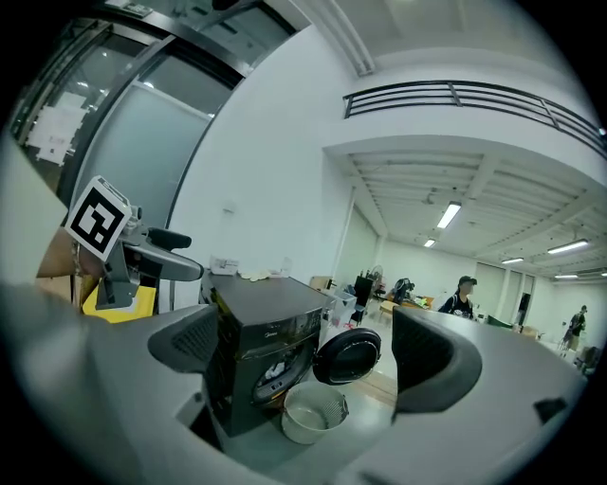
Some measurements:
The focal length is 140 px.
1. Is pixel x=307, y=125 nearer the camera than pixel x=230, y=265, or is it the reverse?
pixel x=230, y=265
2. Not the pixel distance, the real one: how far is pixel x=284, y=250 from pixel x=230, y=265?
3 ft
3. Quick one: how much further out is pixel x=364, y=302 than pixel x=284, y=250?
5 ft
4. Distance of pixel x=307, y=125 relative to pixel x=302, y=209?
3 ft
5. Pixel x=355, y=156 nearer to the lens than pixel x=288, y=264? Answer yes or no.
no
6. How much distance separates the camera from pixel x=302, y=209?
5 ft
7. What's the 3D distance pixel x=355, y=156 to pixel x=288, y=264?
7 ft
